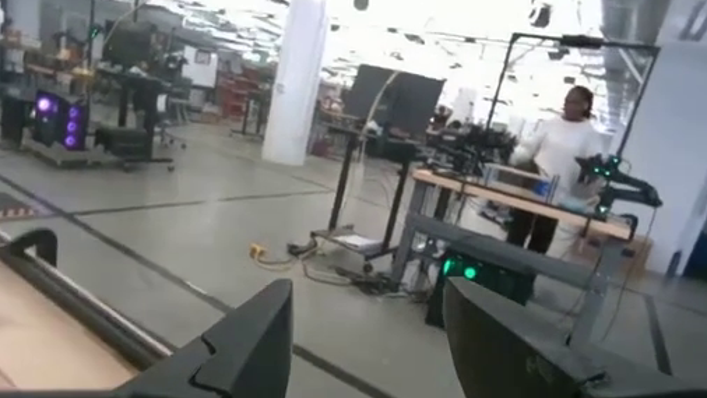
- which one is more distant the spot at (x=261, y=242) or the spot at (x=60, y=138)
- Of the spot at (x=261, y=242) and the spot at (x=60, y=138), the one farther from the camera is the spot at (x=60, y=138).
- distance from camera to the spot at (x=319, y=254) (m)?
- The depth at the spot at (x=319, y=254) is 3.38 meters.
- Range to the spot at (x=576, y=52) (m)?
- The depth of the spot at (x=576, y=52) is 3.41 meters.
